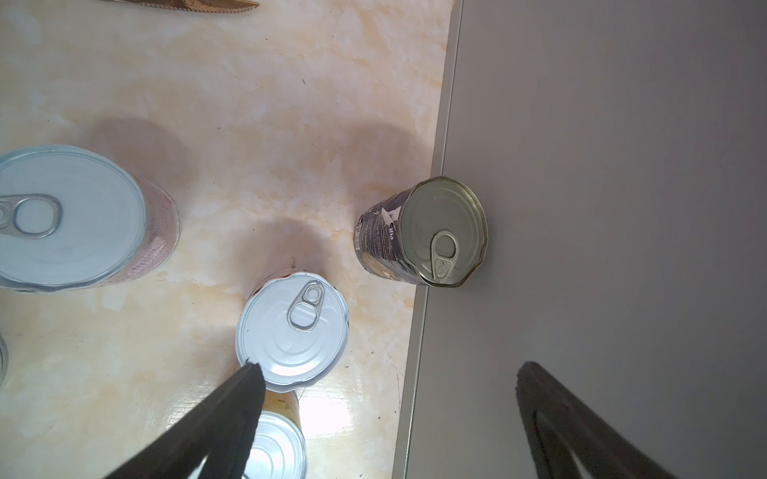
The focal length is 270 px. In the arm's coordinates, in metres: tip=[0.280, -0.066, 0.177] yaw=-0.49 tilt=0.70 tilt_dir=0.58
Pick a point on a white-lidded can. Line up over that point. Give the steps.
White-lidded can: at (294, 320)
Spot straight below the gripper: (327, 323)
Error right in the picture ≈ -0.023 m
Error up in the picture ≈ 0.003 m
Picture right, in the arm's axes = (cos(yaw), sin(yaw)) = (cos(-0.49), sin(-0.49)) = (0.882, -0.471)
Picture up, in the arm's axes = (-sin(yaw), cos(yaw)) = (0.471, 0.882)
Move = error right · picture right + error up · picture up = -0.023 · (0.882, -0.471) + 0.003 · (0.471, 0.882) = (-0.019, 0.013) m
New position = tip + move = (0.280, -0.066) + (-0.019, 0.013) = (0.261, -0.053) m
Length of the move = √((-0.019)² + 0.013²) = 0.023 m
Lined up already (within 0.02 m)? 0.023 ≥ 0.02, so no
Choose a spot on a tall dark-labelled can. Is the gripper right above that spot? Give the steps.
Tall dark-labelled can: at (422, 233)
Spot straight below the gripper: (327, 323)
Error right in the picture ≈ 0.054 m
Error up in the picture ≈ 0.058 m
Picture right, in the arm's axes = (cos(yaw), sin(yaw)) = (cos(-0.49), sin(-0.49)) = (0.882, -0.471)
Picture up, in the arm's axes = (-sin(yaw), cos(yaw)) = (0.471, 0.882)
Move = error right · picture right + error up · picture up = 0.054 · (0.882, -0.471) + 0.058 · (0.471, 0.882) = (0.075, 0.026) m
New position = tip + move = (0.280, -0.066) + (0.075, 0.026) = (0.355, -0.040) m
Length of the move = √(0.075² + 0.026²) = 0.079 m
Lined up (within 0.02 m)? 0.079 ≥ 0.02, so no
